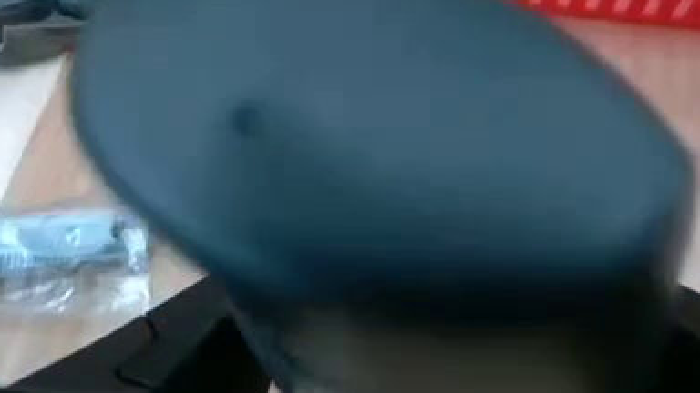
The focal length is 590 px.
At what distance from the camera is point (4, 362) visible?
140 mm

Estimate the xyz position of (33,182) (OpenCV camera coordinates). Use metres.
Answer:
(-0.084, -0.004, 0.159)

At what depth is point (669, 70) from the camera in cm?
14.6

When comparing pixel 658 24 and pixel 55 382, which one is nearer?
pixel 55 382

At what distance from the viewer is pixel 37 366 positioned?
0.138 metres

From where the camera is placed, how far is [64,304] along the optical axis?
0.143 meters

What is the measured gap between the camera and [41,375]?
6.4 centimetres

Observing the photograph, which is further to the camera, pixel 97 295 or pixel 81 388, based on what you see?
pixel 97 295

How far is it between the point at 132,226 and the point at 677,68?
0.141 metres

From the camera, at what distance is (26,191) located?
159 millimetres

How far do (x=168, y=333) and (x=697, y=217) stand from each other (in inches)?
4.50

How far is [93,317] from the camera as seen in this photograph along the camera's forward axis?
0.140m

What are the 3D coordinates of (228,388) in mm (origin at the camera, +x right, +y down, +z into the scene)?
(-16, 25, 80)

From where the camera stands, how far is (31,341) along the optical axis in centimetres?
14.1

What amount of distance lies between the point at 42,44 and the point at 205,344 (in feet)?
0.461

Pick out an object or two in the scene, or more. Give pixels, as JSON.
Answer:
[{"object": "dark-capped bottle", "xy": [381, 182]}]

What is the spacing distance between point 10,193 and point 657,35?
17.6cm
